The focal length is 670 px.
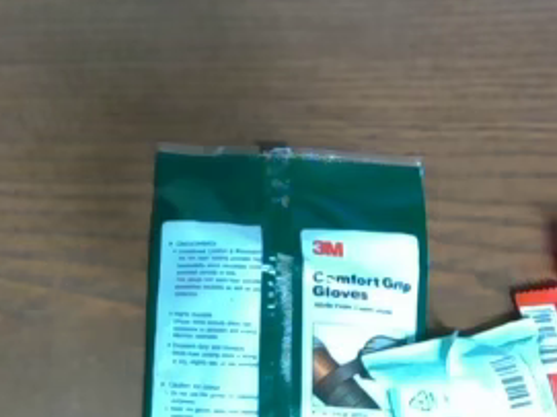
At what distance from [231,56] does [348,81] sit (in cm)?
6.6

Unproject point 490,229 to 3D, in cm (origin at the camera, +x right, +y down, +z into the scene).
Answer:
(10.7, 1.1, 37.2)

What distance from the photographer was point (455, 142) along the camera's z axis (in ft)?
1.257

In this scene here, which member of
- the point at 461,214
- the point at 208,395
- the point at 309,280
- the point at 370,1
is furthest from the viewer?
the point at 370,1

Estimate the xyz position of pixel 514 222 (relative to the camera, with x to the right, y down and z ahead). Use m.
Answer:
(0.120, 0.008, 0.375)

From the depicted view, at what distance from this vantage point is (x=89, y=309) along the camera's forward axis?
1.066ft

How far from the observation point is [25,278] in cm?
32.4

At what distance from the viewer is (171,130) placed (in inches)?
14.14

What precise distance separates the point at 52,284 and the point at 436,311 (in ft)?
0.638

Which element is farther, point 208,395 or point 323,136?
point 323,136

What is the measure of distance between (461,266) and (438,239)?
0.017 metres

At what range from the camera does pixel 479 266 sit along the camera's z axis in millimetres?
365

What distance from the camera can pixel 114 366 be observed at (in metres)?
0.319

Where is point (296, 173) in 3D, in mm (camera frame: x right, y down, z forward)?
(8, -18, 359)

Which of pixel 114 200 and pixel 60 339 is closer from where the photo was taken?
pixel 60 339

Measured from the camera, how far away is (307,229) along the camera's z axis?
1.135 ft

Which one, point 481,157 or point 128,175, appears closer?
point 128,175

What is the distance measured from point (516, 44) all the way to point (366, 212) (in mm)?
138

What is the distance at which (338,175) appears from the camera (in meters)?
0.362

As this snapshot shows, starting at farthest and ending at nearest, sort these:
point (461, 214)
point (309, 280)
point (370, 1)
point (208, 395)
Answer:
point (370, 1)
point (461, 214)
point (309, 280)
point (208, 395)

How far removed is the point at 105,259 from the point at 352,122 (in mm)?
153

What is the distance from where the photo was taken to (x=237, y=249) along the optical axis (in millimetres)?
336

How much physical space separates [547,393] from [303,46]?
0.702ft
